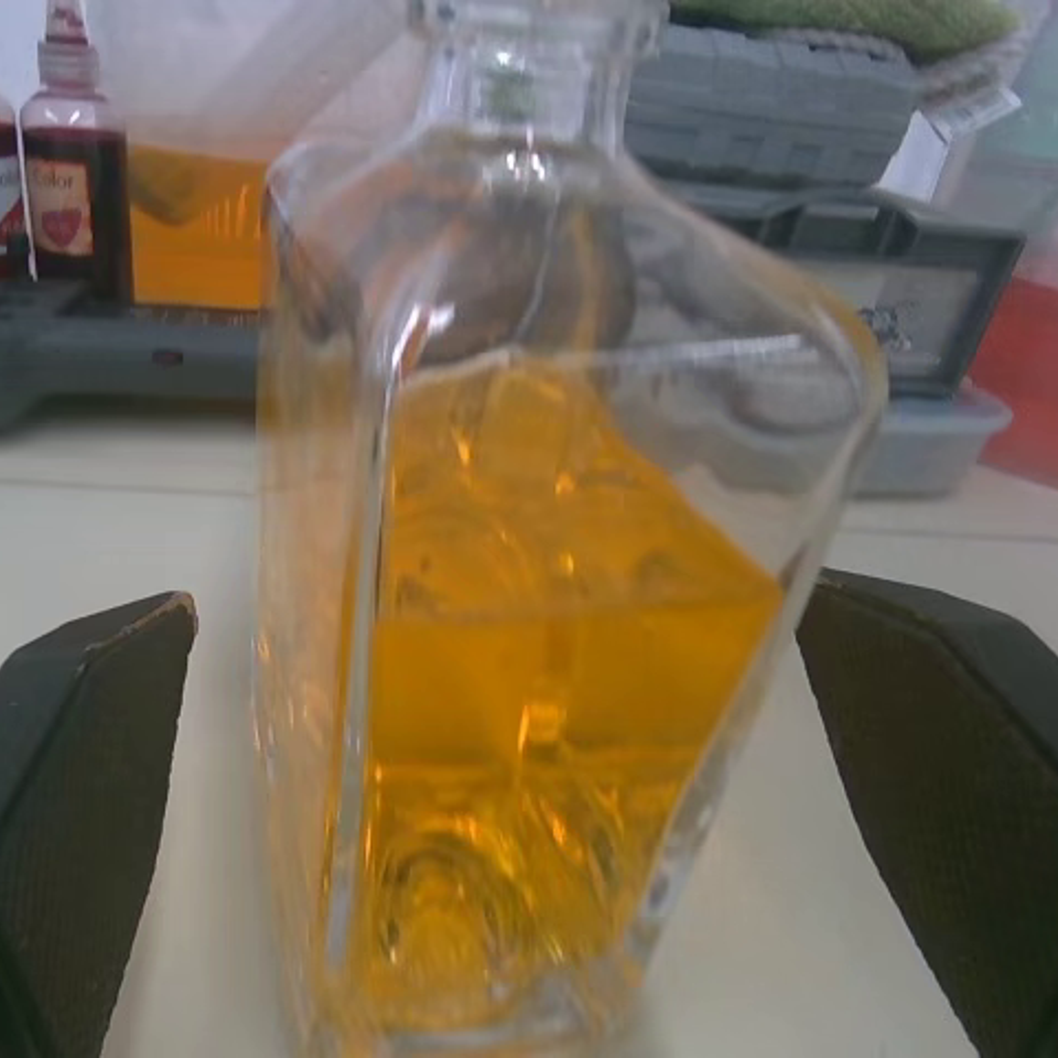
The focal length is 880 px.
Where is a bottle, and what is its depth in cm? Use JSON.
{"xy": [71, 126], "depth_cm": 32.0}
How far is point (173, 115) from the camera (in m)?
0.36
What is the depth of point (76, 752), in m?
0.07
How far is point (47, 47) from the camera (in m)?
0.32
